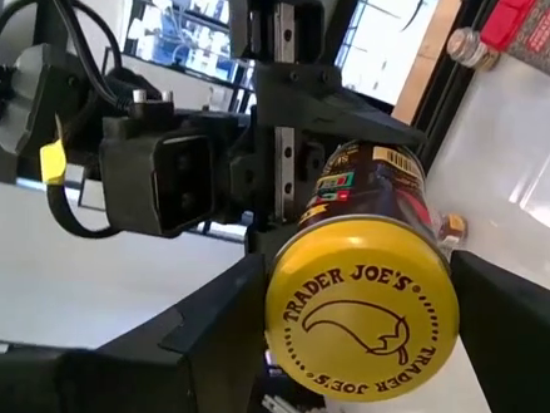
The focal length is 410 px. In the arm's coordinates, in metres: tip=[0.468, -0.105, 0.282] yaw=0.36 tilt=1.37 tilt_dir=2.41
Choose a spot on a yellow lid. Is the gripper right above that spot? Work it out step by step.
Yellow lid: at (362, 305)
Spot straight below the gripper: right of the image
Error right in the image ≈ 0.011 m, ignoring height (the point only appears left of the landing spot because of the viewpoint)
Error up in the image ≈ -0.016 m
Image right, in the arm's axes = (cos(yaw), sin(yaw)) = (cos(0.36), sin(0.36)) = (0.936, 0.352)
Image up, in the arm's axes = (-sin(yaw), cos(yaw)) = (-0.352, 0.936)
Move = error right · image right + error up · image up = 0.011 · (0.936, 0.352) + (-0.016) · (-0.352, 0.936) = (0.016, -0.011) m
Goal = tip + move = (0.468, -0.105) + (0.016, -0.011) = (0.484, -0.116) m
Length of the move = √(0.016² + (-0.011)²) = 0.019 m
Lined up (within 0.02 m)? 0.019 < 0.02, so yes
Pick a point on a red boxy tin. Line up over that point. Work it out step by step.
Red boxy tin: at (538, 28)
Spot straight below the gripper: right of the image
Error right in the image ≈ -0.007 m
Error up in the image ≈ 0.311 m
Image right, in the arm's axes = (cos(yaw), sin(yaw)) = (cos(0.36), sin(0.36)) = (0.936, 0.352)
Image up, in the arm's axes = (-sin(yaw), cos(yaw)) = (-0.352, 0.936)
Move = error right · image right + error up · image up = -0.007 · (0.936, 0.352) + 0.311 · (-0.352, 0.936) = (-0.116, 0.289) m
Goal = tip + move = (0.468, -0.105) + (-0.116, 0.289) = (0.352, 0.184) m
Length of the move = √((-0.116)² + 0.289²) = 0.311 m
Lined up before the move (within 0.02 m)? 0.311 ≥ 0.02, so no
